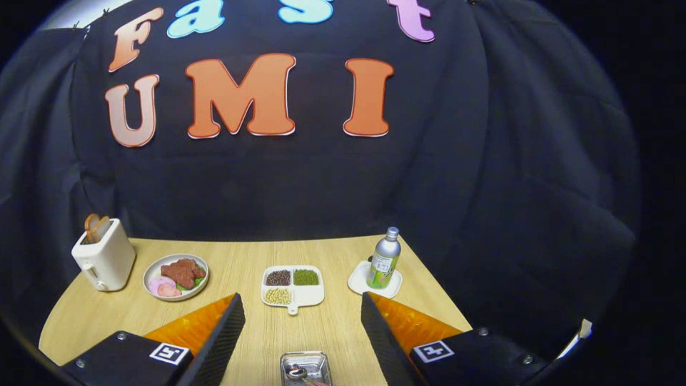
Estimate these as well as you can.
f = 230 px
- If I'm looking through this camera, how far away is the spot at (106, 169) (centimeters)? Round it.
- about 58cm
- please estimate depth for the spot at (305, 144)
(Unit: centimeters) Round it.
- about 71cm
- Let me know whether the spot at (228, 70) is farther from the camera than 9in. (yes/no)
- yes
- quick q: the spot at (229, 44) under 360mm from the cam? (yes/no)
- no
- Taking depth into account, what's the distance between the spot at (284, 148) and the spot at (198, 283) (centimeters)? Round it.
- about 52cm
